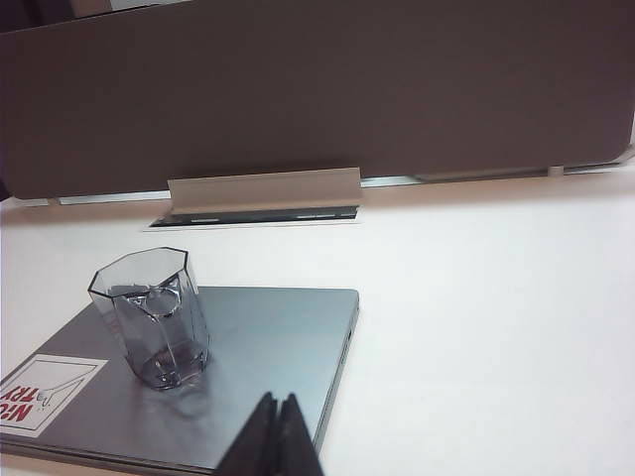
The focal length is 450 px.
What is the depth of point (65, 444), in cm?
35.4
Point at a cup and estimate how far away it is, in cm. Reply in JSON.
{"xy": [144, 295], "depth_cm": 34.3}
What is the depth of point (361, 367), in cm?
41.3
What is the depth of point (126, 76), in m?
0.785
